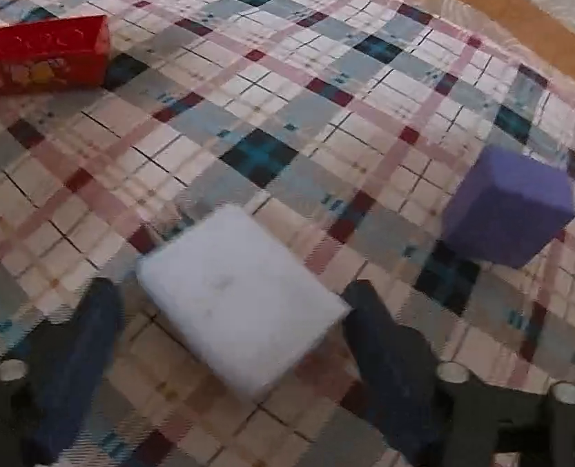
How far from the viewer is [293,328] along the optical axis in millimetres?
106

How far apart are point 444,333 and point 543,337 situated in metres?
0.05

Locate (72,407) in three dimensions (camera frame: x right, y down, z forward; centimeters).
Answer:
(-4.1, 3.6, 7.2)

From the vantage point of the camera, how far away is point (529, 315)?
0.14 metres

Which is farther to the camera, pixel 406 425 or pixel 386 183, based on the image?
pixel 386 183

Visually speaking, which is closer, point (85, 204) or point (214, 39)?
point (85, 204)

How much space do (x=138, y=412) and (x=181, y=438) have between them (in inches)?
0.56

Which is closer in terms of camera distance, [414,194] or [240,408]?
[240,408]

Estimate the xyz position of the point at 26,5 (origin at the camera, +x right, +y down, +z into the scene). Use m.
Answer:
(-0.162, -0.141, 0.201)

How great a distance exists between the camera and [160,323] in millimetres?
122

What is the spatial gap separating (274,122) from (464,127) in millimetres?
94

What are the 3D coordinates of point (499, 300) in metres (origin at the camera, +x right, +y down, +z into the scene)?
(0.079, 0.027, 0.143)

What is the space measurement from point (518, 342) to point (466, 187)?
0.06 metres

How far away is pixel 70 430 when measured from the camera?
0.07 m

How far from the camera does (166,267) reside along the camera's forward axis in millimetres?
110

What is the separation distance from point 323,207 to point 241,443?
8.5 cm

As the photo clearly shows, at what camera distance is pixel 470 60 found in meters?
0.22

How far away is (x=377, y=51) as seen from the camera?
0.21 metres

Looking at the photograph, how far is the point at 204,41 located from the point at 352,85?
0.08 meters

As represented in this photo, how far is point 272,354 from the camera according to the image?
102 mm

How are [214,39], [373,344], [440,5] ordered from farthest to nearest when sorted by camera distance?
[440,5] > [214,39] > [373,344]

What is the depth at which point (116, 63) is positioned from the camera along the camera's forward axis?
17.9 cm

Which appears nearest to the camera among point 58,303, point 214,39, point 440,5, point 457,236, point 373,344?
point 373,344
